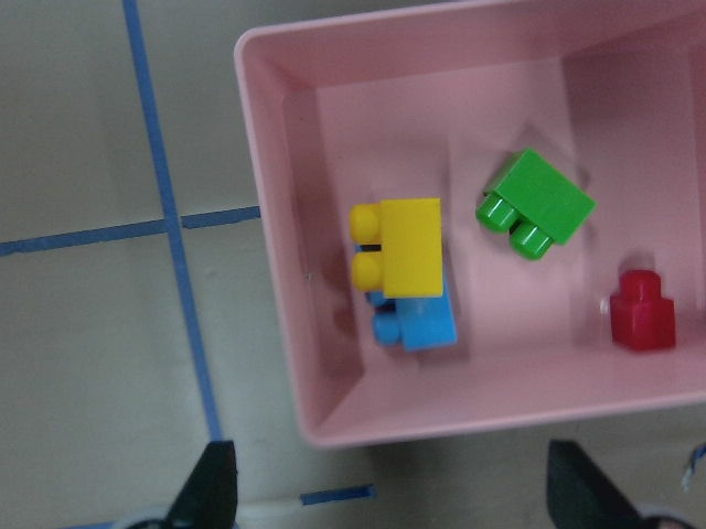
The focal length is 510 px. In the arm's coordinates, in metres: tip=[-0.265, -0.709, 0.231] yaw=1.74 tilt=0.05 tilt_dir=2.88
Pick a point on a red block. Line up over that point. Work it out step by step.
Red block: at (643, 325)
Spot straight below the gripper: (368, 321)
Error right in the picture ≈ 0.196 m
Error up in the picture ≈ -0.003 m
Picture right, in the arm's axes = (cos(yaw), sin(yaw)) = (cos(1.74), sin(1.74)) = (-0.168, 0.986)
Picture up, in the arm's axes = (-sin(yaw), cos(yaw)) = (-0.986, -0.168)
Move = error right · picture right + error up · picture up = 0.196 · (-0.168, 0.986) + (-0.003) · (-0.986, -0.168) = (-0.030, 0.194) m
Goal = tip + move = (-0.265, -0.709) + (-0.030, 0.194) = (-0.295, -0.515) m
Distance to move = √((-0.030)² + 0.194²) = 0.196 m
Lined up already (within 0.02 m)? 0.196 ≥ 0.02, so no
